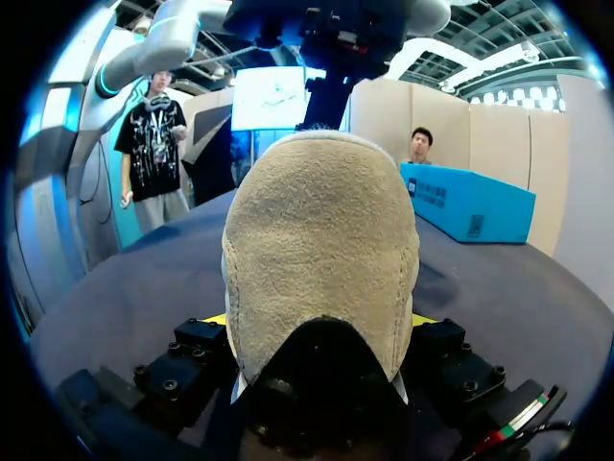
the spot at x=289, y=166 to the spot at x=196, y=276 dist (inches) = 8.2
the spot at x=325, y=184 to the spot at x=459, y=137 dist (inches) = 98.1
the spot at x=302, y=189 to the spot at x=349, y=308 dist (inches) = 1.6
the spot at x=289, y=166 z distance from camera (inches) = 2.5
distance camera to the spot at x=302, y=189 (inches) = 2.5
viewer distance to the spot at x=459, y=137 (inches) = 66.2
the spot at x=196, y=276 depth estimate (inches) = 8.0
